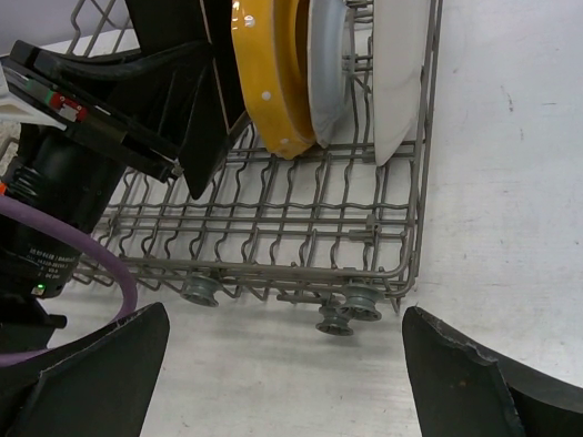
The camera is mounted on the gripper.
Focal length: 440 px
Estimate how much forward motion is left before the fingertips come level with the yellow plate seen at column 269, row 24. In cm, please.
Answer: 23.6 centimetres forward.
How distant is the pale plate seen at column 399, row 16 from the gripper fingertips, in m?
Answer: approx 0.225 metres
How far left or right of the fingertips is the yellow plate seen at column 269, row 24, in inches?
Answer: Maybe 0.7 inches to the left.
